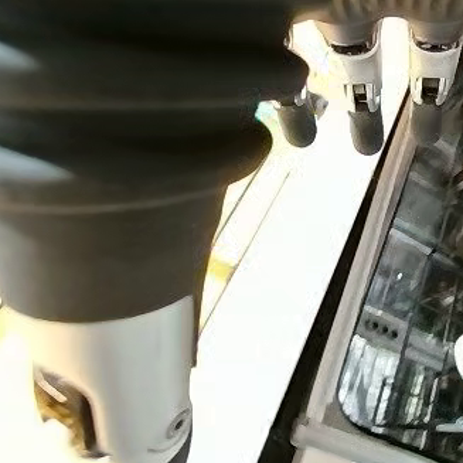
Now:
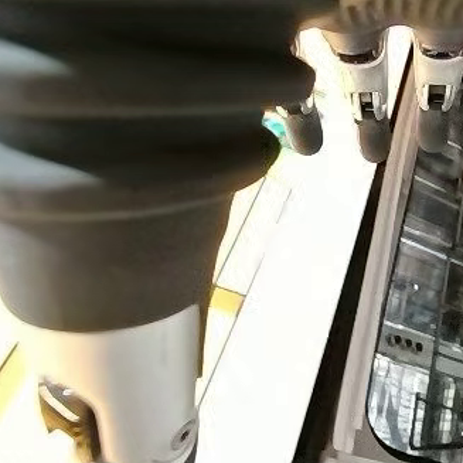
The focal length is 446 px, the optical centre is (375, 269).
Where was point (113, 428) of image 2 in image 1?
on the gripper
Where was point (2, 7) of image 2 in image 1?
on the gripper
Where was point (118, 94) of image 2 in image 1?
on the gripper
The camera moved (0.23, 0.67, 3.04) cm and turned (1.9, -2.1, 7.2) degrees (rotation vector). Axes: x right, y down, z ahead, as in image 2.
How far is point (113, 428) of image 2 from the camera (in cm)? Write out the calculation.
Same point in image 1: it moves with the camera, so can't triangulate
Estimated depth ~ 6.8 cm
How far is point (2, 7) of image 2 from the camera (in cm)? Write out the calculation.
Same point in image 1: it moves with the camera, so can't triangulate
Estimated depth ~ 4.1 cm
